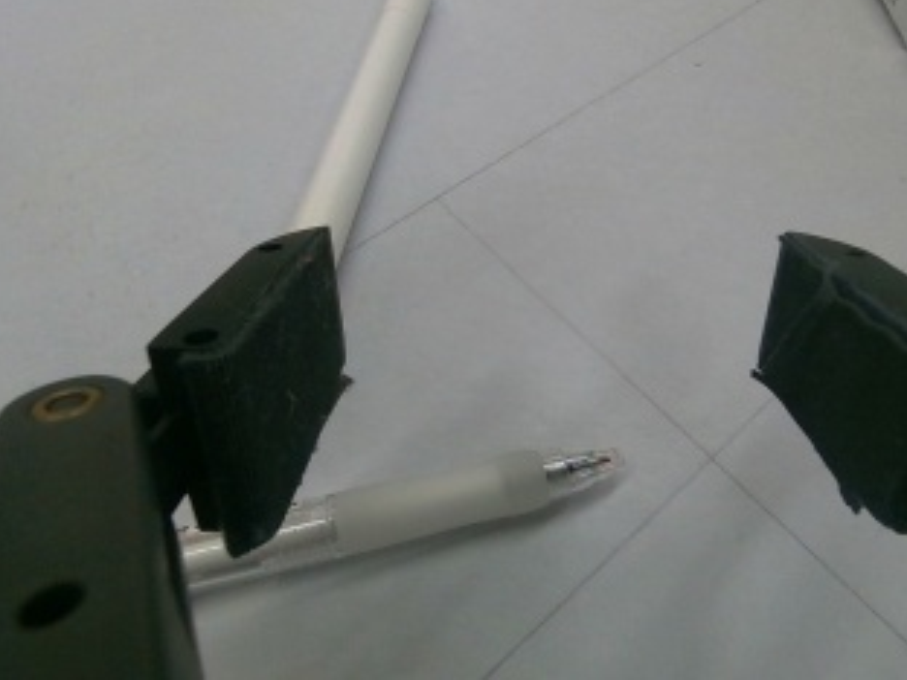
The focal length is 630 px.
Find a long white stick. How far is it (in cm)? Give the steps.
Position in the image: (341, 172)
Endpoints: (343, 105), (386, 123)
Apparent size = sqrt((386 - 343)^2 + (123 - 105)^2) = 47 px
Physical size: about 1.2 cm
Depth = focal length * physical size / apparent size = 630 * 1.2 / 47 = 16.1 cm
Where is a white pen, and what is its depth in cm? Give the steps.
Position in the image: (385, 512)
Endpoints: (394, 481), (408, 538)
Apparent size = sqrt((408 - 394)^2 + (538 - 481)^2) = 59 px
Physical size: about 1.0 cm
Depth = focal length * physical size / apparent size = 630 * 1.0 / 59 = 10.7 cm
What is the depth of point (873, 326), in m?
0.078
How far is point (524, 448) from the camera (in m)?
0.130
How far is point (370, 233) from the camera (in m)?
0.158
